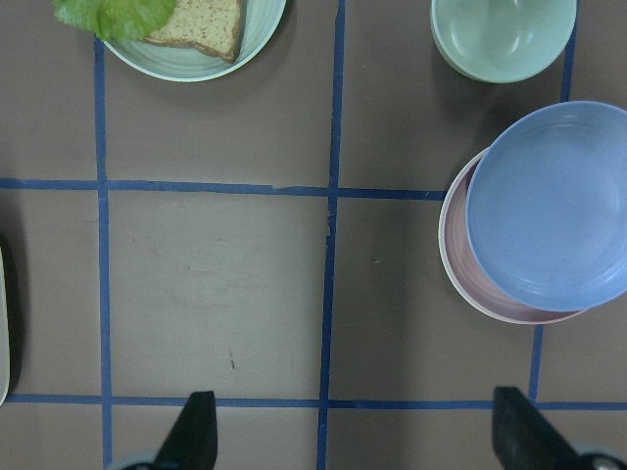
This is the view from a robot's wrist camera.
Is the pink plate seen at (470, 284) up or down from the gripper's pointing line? Down.
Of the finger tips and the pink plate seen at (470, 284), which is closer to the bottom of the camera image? The finger tips.
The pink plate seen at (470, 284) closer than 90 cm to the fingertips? Yep.
